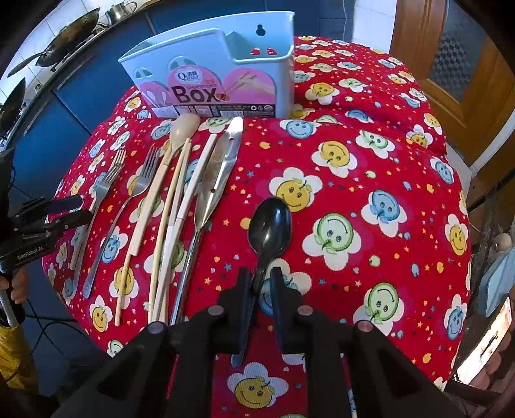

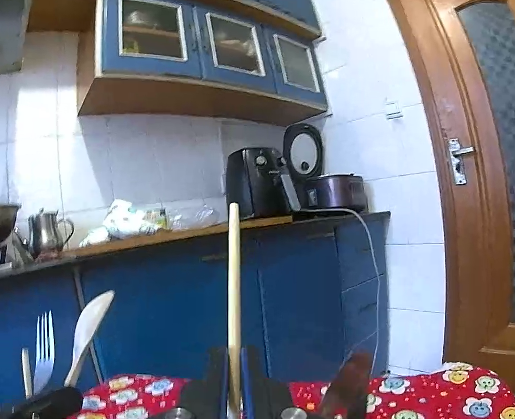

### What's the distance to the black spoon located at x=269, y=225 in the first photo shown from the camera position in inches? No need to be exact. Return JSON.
{"value_in": 5}

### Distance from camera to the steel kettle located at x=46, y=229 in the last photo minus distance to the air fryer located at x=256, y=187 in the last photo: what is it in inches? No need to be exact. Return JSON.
{"value_in": -12}

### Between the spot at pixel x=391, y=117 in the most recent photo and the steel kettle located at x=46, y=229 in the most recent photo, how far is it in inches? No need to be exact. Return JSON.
{"value_in": 56}

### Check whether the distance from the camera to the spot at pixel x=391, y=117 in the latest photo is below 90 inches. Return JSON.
{"value": true}

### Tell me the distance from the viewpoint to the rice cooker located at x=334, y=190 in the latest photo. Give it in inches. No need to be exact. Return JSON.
{"value_in": 51}

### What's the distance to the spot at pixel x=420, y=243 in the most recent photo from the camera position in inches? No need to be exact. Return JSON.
{"value_in": 49}

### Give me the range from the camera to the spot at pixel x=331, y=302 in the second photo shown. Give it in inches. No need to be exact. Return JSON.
{"value_in": 42}

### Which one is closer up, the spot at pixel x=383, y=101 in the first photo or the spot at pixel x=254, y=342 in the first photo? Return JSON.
{"value": "spot at pixel x=254, y=342 in the first photo"}

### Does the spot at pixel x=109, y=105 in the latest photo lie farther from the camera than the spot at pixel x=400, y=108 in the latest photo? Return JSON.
{"value": false}

